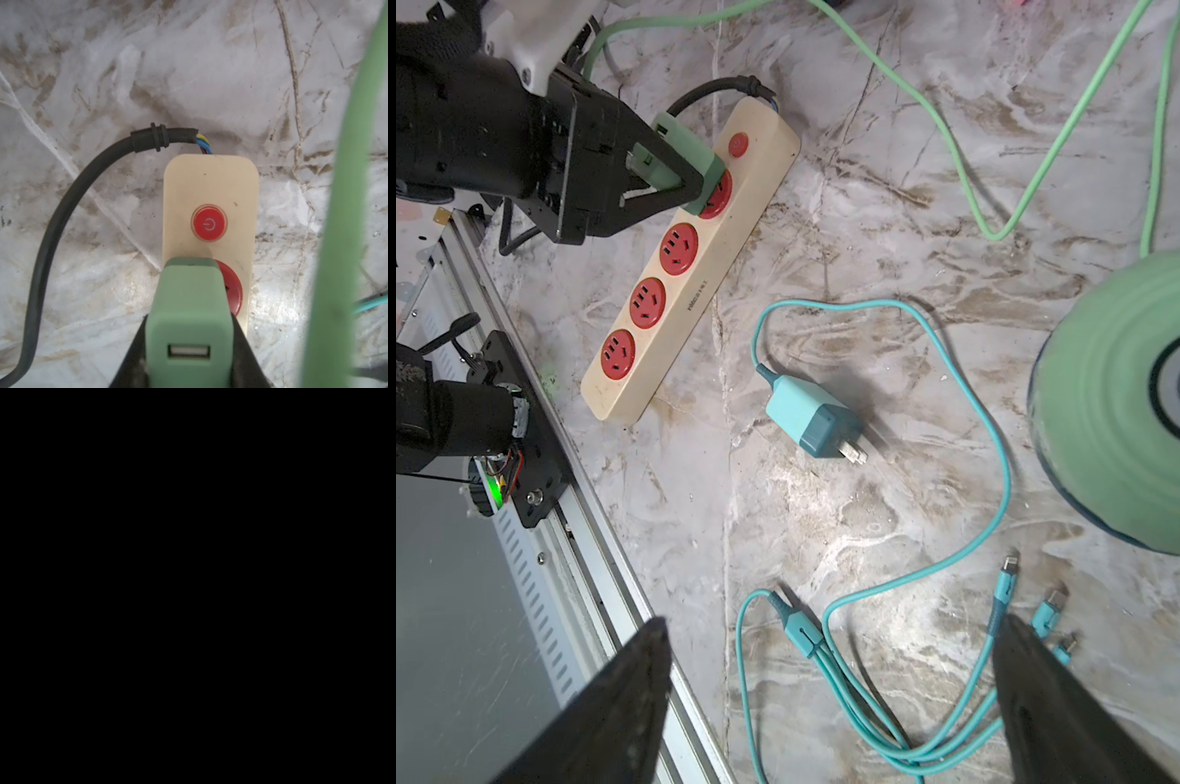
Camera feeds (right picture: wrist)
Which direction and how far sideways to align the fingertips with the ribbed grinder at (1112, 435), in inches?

2.9 inches right

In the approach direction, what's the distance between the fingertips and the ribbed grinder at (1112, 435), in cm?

3.6 centimetres

